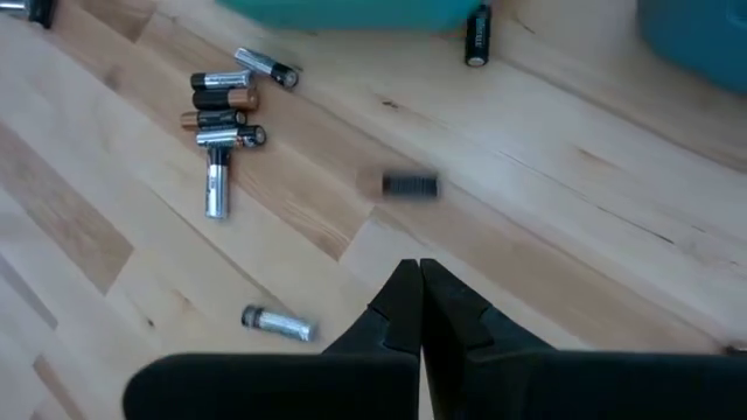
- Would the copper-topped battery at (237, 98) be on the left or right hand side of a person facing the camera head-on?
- right
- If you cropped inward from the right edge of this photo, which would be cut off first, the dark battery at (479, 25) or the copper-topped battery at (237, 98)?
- the dark battery
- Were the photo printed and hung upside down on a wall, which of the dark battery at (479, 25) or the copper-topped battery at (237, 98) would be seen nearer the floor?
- the dark battery
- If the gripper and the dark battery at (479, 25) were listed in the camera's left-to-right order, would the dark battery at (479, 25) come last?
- yes
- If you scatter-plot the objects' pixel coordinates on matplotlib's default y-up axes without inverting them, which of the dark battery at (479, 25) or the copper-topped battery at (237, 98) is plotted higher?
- the copper-topped battery
